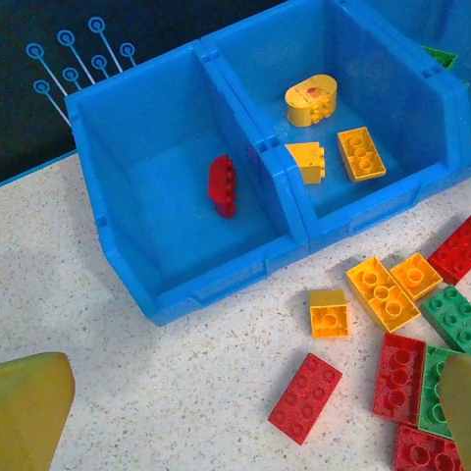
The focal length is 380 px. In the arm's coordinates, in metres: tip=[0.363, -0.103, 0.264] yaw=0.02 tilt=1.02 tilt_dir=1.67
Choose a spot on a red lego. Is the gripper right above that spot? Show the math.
Red lego: pixel (294, 414)
Spot straight below the gripper: (297, 435)
Error right in the image ≈ -0.001 m
Error up in the image ≈ 0.014 m
Image right, in the arm's axes = (cos(yaw), sin(yaw)) = (cos(0.02), sin(0.02)) = (1.000, 0.020)
Image up, in the arm's axes = (-sin(yaw), cos(yaw)) = (-0.020, 1.000)
Move = error right × image right + error up × image up = -0.001 × (1.000, 0.020) + 0.014 × (-0.020, 1.000) = (-0.001, 0.014) m
New position = tip + move = (0.363, -0.103) + (-0.001, 0.014) = (0.362, -0.089) m
Distance to move = √((-0.001)² + 0.014²) = 0.014 m
Lined up (within 0.02 m)? 0.014 < 0.02, so yes
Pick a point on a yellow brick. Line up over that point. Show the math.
Yellow brick: pixel (328, 303)
Spot straight below the gripper: (297, 435)
Error right in the image ≈ 0.033 m
Error up in the image ≈ 0.098 m
Image right, in the arm's axes = (cos(yaw), sin(yaw)) = (cos(0.02), sin(0.02)) = (1.000, 0.020)
Image up, in the arm's axes = (-sin(yaw), cos(yaw)) = (-0.020, 1.000)
Move = error right × image right + error up × image up = 0.033 × (1.000, 0.020) + 0.098 × (-0.020, 1.000) = (0.031, 0.099) m
New position = tip + move = (0.363, -0.103) + (0.031, 0.099) = (0.394, -0.004) m
Distance to move = √(0.031² + 0.099²) = 0.104 m
Lined up before the move (within 0.02 m)? 0.104 ≥ 0.02, so no
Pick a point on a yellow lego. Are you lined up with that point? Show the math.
Yellow lego: pixel (387, 303)
Spot straight below the gripper: (297, 435)
Error right in the image ≈ 0.084 m
Error up in the image ≈ 0.101 m
Image right, in the arm's axes = (cos(yaw), sin(yaw)) = (cos(0.02), sin(0.02)) = (1.000, 0.020)
Image up, in the arm's axes = (-sin(yaw), cos(yaw)) = (-0.020, 1.000)
Move = error right × image right + error up × image up = 0.084 × (1.000, 0.020) + 0.101 × (-0.020, 1.000) = (0.082, 0.103) m
New position = tip + move = (0.363, -0.103) + (0.082, 0.103) = (0.445, 0.000) m
Distance to move = √(0.082² + 0.103²) = 0.132 m
Lined up (within 0.02 m)? 0.132 ≥ 0.02, so no
